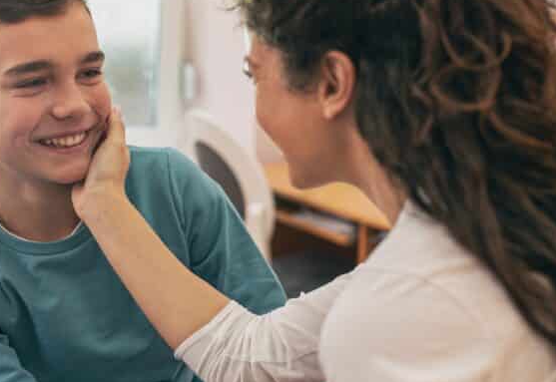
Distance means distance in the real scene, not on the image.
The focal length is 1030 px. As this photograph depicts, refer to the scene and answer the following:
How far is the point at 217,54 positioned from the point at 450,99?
9.18 ft

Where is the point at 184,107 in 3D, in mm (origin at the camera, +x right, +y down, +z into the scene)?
(-342, -306, 3792)

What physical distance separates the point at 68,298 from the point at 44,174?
0.55 feet

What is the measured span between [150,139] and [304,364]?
264cm

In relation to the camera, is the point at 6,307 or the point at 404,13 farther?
the point at 6,307

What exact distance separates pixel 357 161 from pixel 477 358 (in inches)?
10.1

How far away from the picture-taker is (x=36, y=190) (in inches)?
54.7

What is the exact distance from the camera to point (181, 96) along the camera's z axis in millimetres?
3777

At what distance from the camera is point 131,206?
4.09 feet

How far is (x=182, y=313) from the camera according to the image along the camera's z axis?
115 cm

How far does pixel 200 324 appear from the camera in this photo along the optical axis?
45.3 inches

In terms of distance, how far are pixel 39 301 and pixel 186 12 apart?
2.54 meters

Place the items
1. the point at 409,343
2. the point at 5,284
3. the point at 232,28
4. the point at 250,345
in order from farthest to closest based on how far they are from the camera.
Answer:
the point at 232,28 → the point at 5,284 → the point at 250,345 → the point at 409,343

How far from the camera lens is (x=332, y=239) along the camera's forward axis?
3037mm

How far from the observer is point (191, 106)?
3792mm

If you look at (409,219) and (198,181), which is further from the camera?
(198,181)

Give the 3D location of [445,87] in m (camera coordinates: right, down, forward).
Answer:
(0.14, -0.09, 0.89)

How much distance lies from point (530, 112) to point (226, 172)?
2.01 m

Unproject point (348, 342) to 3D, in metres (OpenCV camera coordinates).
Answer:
(0.06, 0.13, 0.87)

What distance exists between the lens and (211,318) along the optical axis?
3.79ft

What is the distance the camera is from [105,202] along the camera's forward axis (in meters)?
1.25

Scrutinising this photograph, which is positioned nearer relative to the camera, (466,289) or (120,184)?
(466,289)

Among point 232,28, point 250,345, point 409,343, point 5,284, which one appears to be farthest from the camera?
point 232,28
